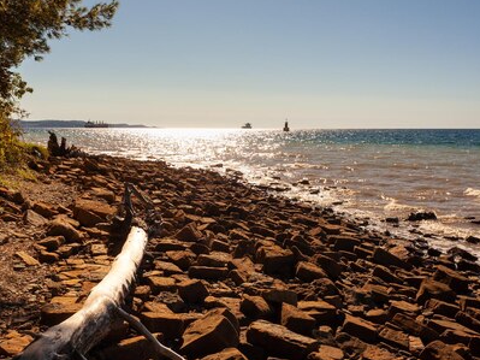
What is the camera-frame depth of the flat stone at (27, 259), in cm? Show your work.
Opposite edges: (16, 251), (35, 265)
True size across the line of sight: about 34.4 cm
Apparent size = sqrt((35 - 16)^2 + (265 - 251)^2) = 24 px
Focal length: about 440 px
Depth = focal length * true size / apparent size = 440 * 34.4 / 24 = 630.7 cm
